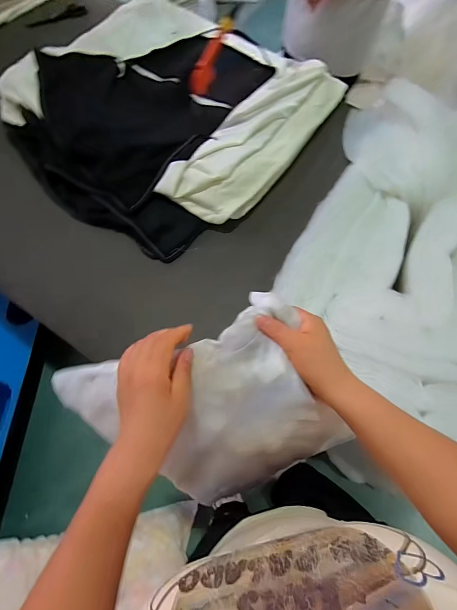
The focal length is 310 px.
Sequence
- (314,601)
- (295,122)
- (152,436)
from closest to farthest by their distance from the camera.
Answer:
(314,601) < (152,436) < (295,122)

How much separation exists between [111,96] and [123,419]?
984 millimetres

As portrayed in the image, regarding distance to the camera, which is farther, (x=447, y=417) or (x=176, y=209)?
(x=176, y=209)

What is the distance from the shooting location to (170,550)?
104.5 cm

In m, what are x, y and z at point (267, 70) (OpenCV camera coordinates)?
(0.137, -0.822, 1.092)

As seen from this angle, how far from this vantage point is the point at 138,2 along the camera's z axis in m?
1.139

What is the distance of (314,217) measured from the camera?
818 millimetres

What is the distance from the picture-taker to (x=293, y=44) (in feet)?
4.007

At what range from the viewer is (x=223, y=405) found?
373 millimetres

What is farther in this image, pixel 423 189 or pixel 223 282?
pixel 423 189

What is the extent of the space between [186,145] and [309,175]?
383 mm

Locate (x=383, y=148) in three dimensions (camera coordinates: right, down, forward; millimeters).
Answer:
(441, -445, 882)

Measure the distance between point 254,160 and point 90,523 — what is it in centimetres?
86.6

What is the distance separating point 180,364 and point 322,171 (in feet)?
2.758

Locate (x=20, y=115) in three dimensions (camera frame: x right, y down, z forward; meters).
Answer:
(-0.632, -0.576, 0.944)

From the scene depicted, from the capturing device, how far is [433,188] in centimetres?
84.8

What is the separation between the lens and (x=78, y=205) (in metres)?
0.845

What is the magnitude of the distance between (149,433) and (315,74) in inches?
46.91

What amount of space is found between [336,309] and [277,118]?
0.640 m

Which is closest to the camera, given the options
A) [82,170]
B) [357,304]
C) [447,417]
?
[447,417]

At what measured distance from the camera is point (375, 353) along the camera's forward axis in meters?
0.671

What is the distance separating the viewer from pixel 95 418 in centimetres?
42.7

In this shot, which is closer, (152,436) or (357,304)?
(152,436)
